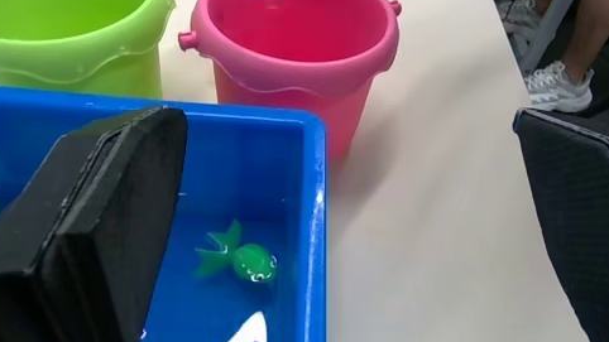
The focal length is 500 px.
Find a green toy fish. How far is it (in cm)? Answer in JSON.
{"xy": [250, 260], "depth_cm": 24.7}
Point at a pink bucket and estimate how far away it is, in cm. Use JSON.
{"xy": [306, 43], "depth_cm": 33.1}
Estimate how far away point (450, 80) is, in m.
0.42
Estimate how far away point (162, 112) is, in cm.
8.4
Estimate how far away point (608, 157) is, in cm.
7.0
